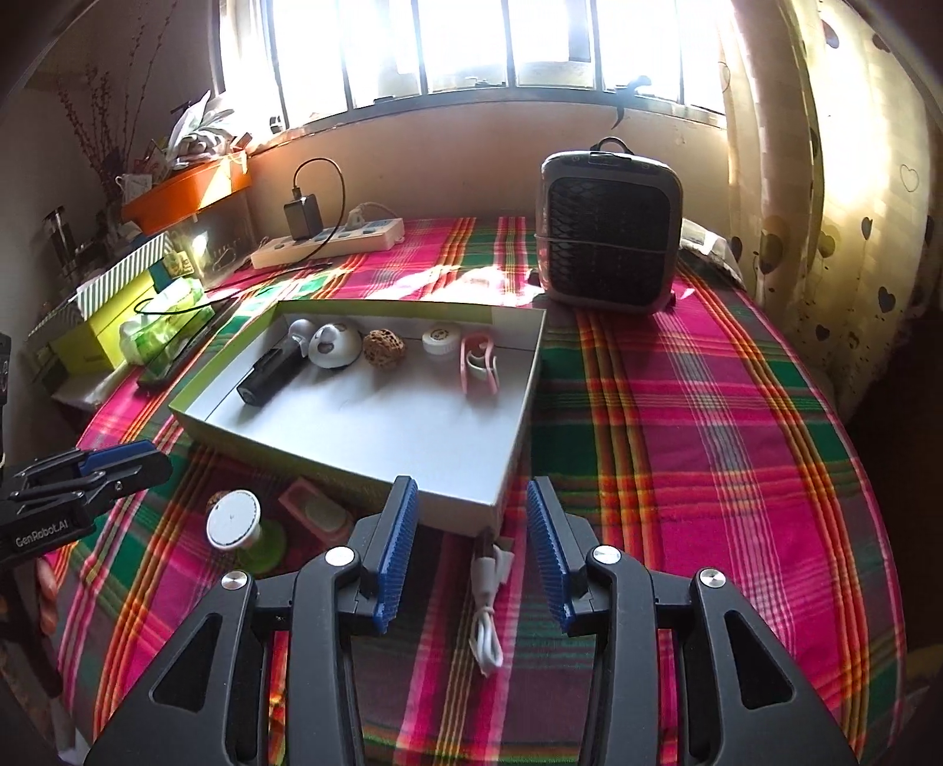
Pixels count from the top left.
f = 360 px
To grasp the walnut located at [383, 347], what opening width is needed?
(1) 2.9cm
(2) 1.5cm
(1)
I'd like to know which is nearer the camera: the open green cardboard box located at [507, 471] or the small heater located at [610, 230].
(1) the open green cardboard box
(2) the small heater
(1)
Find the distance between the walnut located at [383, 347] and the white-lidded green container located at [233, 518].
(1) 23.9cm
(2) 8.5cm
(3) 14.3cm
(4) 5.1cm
(3)
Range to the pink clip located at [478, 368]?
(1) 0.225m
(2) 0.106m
(1)
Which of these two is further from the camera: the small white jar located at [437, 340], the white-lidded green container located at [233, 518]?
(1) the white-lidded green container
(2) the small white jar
(2)
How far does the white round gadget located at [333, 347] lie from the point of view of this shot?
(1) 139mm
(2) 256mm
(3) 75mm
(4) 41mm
(2)
